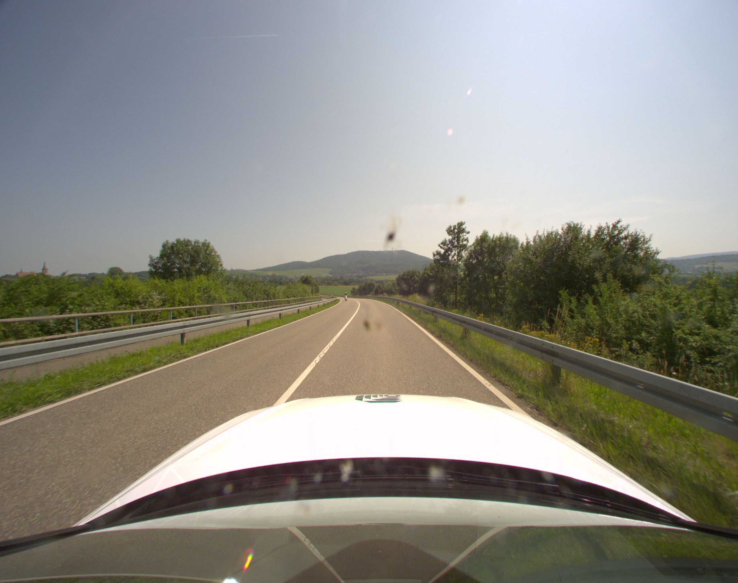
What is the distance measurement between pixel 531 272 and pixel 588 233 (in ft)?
7.21

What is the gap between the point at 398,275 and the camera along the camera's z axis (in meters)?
49.5

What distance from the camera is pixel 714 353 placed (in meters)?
3.96

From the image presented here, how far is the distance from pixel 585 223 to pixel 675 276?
2889mm

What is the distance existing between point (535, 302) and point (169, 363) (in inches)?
405

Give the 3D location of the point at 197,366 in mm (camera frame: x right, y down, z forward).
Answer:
(-3627, 1551, 5677)

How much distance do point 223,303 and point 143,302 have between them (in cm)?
403

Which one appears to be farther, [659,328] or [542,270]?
[542,270]

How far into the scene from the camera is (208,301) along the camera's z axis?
16867mm

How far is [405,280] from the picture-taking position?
47704 millimetres

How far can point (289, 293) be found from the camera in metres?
40.3

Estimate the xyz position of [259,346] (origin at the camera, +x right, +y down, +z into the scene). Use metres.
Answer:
(-3.30, 1.60, 7.94)

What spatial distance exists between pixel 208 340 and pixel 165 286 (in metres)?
10.6

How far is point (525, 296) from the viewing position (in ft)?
32.2

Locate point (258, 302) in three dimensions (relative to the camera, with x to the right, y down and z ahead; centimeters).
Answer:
(-1022, 107, 2446)

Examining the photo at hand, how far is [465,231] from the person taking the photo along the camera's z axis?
65.1 feet

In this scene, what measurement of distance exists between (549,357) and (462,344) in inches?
119

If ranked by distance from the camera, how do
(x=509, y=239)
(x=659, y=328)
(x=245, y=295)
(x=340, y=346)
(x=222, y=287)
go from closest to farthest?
(x=659, y=328) → (x=340, y=346) → (x=509, y=239) → (x=222, y=287) → (x=245, y=295)

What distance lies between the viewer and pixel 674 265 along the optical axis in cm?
788

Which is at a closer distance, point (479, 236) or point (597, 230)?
point (597, 230)

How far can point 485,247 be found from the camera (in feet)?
60.9

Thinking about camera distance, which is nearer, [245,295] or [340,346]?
[340,346]

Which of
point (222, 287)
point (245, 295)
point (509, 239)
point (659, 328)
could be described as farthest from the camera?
point (245, 295)
